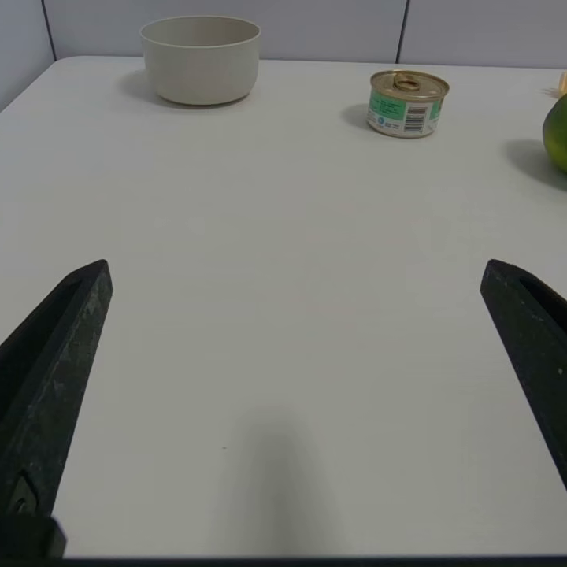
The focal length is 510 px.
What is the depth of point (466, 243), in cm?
31.3
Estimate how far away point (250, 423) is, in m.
0.212
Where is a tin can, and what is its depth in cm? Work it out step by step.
Position in the image: (407, 91)
Endpoints: (370, 100), (440, 106)
Apparent size = sqrt((440 - 370)**2 + (106 - 100)**2) = 70 px
Actual size ~ 5.8 cm
Depth = focal length * actual size / apparent size = 510 * 5.8 / 70 = 42.3 cm
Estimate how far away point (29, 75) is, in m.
0.540
